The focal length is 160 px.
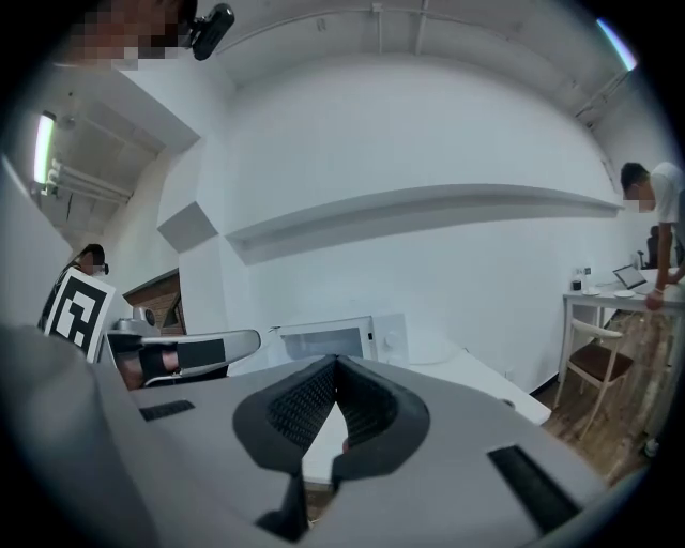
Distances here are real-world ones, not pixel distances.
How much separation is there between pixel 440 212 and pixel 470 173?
0.798 ft

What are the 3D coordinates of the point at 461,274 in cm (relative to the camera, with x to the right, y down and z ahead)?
(61.1, -0.1, 71.1)

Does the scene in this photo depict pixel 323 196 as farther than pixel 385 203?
No

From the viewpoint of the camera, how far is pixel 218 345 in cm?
12.1

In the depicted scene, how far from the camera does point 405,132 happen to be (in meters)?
0.615

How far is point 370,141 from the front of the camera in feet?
2.082

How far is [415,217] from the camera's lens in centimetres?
75.6

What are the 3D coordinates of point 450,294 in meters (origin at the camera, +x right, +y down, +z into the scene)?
(0.542, 0.100, 0.717)

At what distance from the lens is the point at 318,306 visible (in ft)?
2.643

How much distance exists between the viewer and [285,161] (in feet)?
2.248

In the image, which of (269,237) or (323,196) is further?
(269,237)

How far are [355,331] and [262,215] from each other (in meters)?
0.647

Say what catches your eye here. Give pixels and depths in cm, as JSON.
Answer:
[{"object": "microwave", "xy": [333, 339], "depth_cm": 55.2}]

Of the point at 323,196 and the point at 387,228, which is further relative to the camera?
the point at 387,228

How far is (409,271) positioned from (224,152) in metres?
1.287

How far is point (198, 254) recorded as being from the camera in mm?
717

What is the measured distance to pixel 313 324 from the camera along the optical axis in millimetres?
513

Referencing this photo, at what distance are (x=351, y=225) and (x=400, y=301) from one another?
1.475 ft
